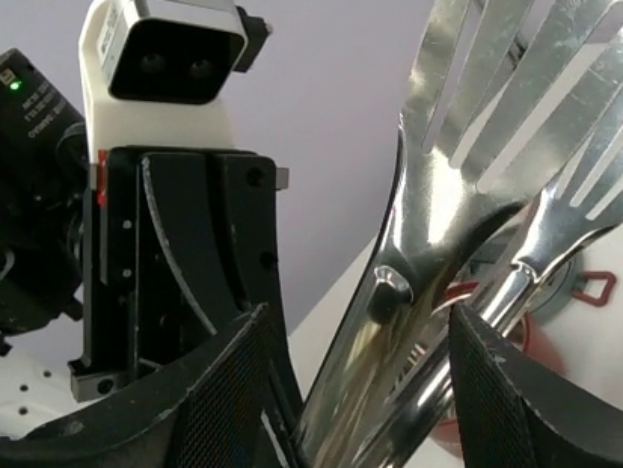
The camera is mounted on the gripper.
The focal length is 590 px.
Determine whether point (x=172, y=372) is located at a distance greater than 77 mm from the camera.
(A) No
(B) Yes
(B)
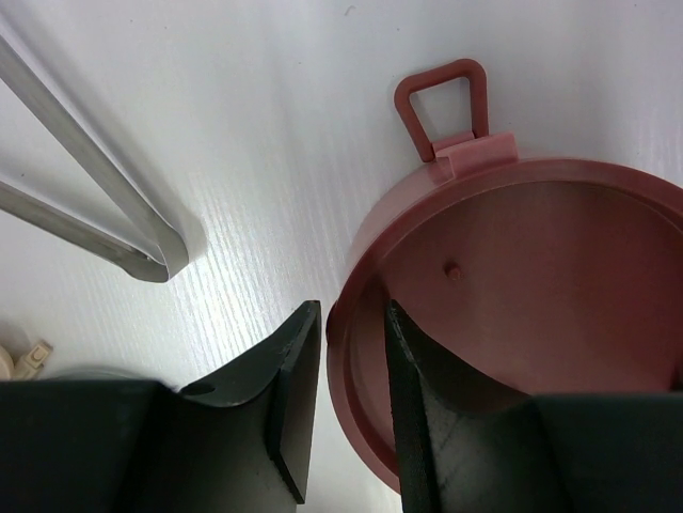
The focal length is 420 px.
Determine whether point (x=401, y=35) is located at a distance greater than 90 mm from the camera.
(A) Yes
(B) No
(A)
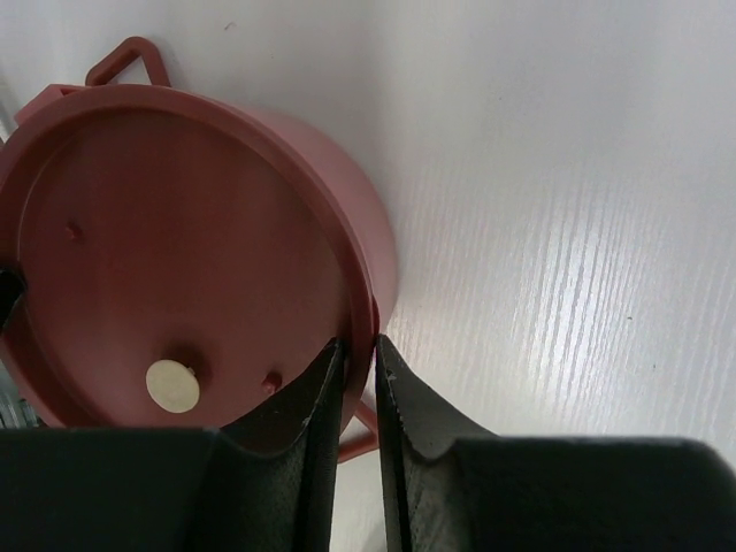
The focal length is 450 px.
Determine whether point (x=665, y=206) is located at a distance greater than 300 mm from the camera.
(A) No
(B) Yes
(A)
